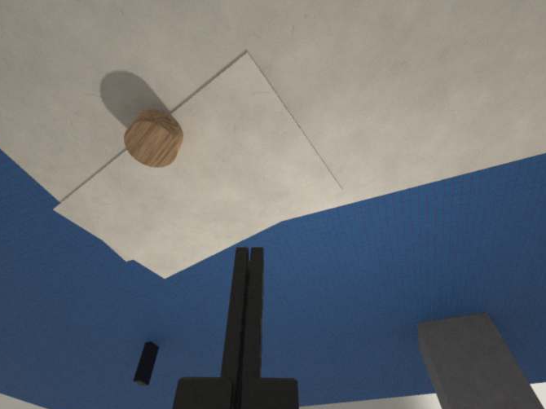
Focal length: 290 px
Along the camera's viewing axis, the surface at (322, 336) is 259.3 cm out.
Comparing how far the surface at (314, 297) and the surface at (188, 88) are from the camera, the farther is the surface at (314, 297).
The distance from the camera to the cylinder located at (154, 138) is 31.1 cm.
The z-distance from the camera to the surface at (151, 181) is 38.5 cm.
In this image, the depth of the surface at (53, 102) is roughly 31.6 cm.
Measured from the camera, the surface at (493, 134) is 34.7 cm away.
